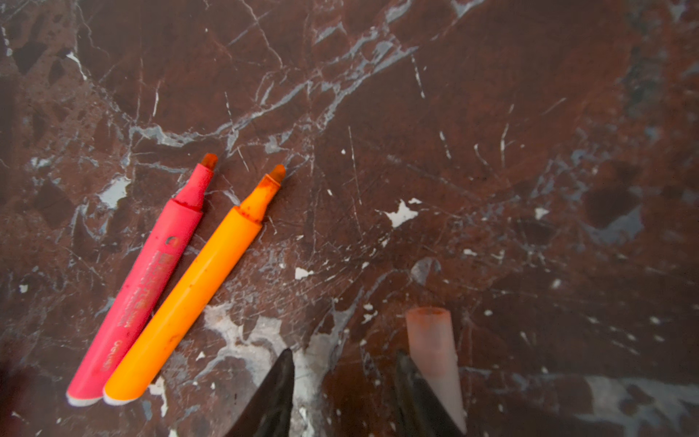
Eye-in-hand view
1. In a left-to-right scan of the image, is the orange pen near 239,228 met after or before the midpoint?
Before
2. Which horizontal direction in the image must a gripper holding the pale translucent pen cap near 430,333 go to deliver it to the orange pen near 239,228, right or left?
Left
3. In the camera image, with column numbers increasing leftward, does the pink pen near 180,216 have a smaller or larger column number than the gripper?
Larger
4. To drag a selection box from the center of the pale translucent pen cap near 430,333 to the center of the orange pen near 239,228 in top-origin pixel coordinates, would the y displacement be negative or positive?
Negative
5. If the pink pen near 180,216 and the pale translucent pen cap near 430,333 were packed in a box in reverse order from how the photo shows them, which side would the pale translucent pen cap near 430,333 be on, left or right?
Left
